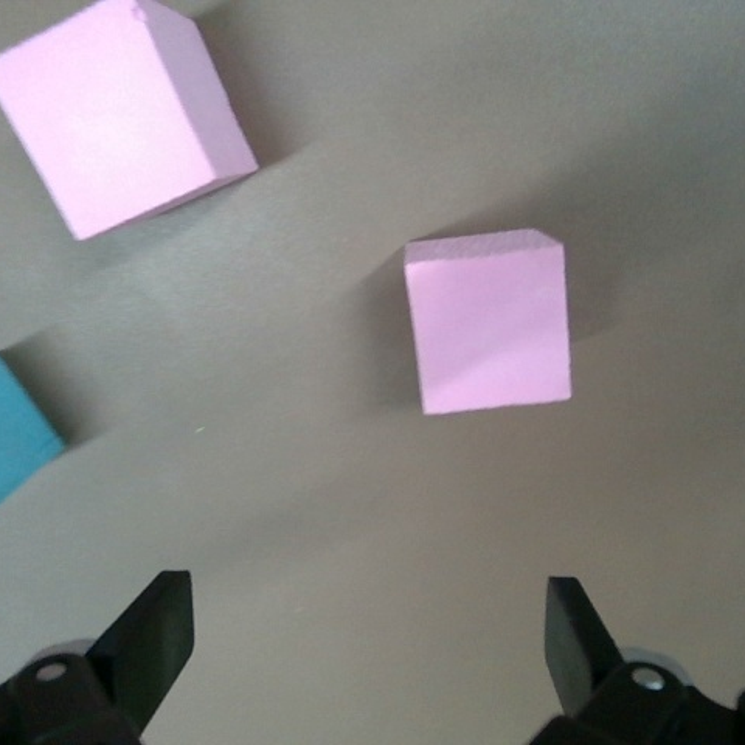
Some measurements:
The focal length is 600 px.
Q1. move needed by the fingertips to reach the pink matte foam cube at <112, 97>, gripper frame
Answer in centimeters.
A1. 9.2 left / 15.5 up / 5.5 forward

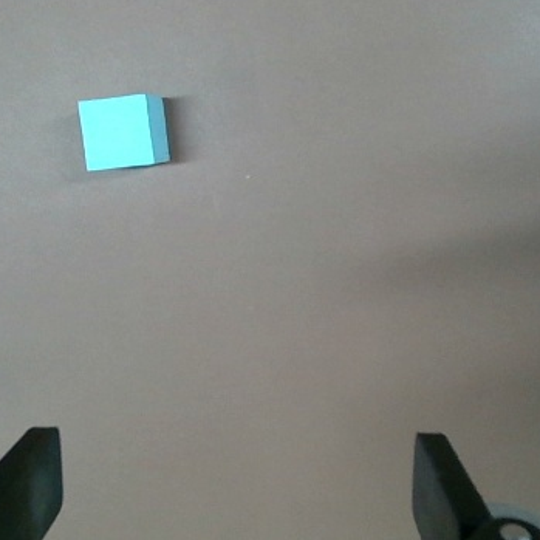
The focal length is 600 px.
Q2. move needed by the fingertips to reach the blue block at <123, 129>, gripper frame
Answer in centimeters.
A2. 11.9 left / 12.3 up / 35.0 forward

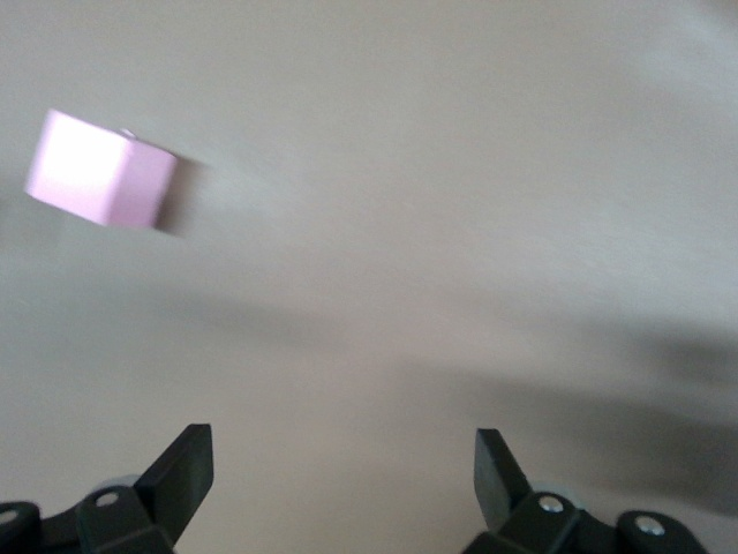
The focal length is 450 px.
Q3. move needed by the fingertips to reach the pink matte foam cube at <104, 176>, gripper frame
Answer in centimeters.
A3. 17.9 left / 12.3 up / 15.9 forward

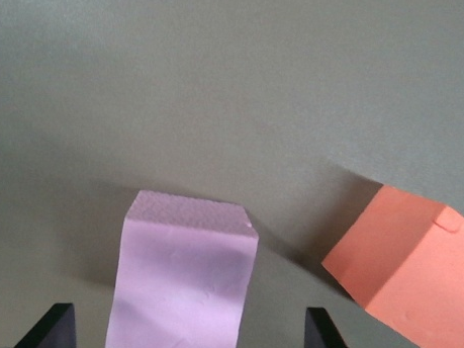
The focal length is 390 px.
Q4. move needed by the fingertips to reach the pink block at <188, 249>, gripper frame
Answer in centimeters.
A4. 0.1 left / 3.0 up / 1.0 forward

